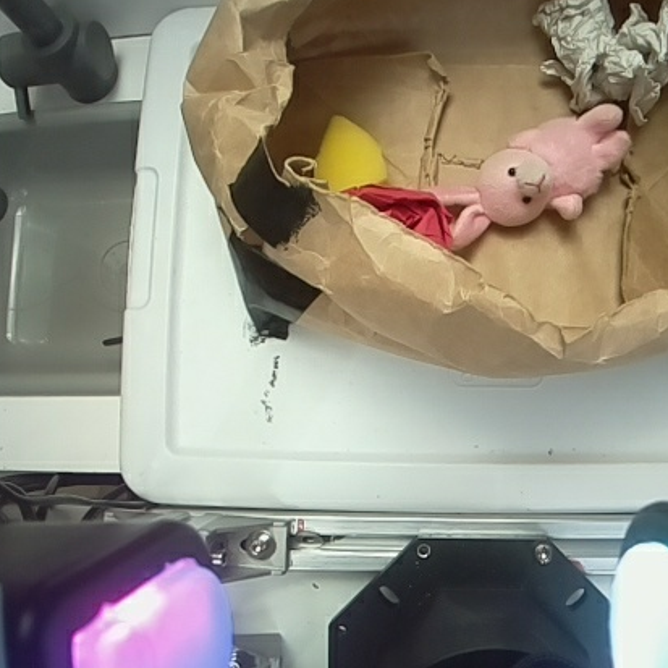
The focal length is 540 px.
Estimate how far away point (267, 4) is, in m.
0.20
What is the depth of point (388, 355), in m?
0.28
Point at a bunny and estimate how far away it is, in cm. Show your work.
Location: (552, 164)
Edges: (464, 208), (630, 142)
Size in the image = sqrt((630 - 464)^2 + (208 - 142)^2) = 179 px
Physical size: about 8.8 cm
Depth = focal length * physical size / size in the image = 540 * 8.8 / 179 = 26.5 cm
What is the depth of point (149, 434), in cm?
28.3
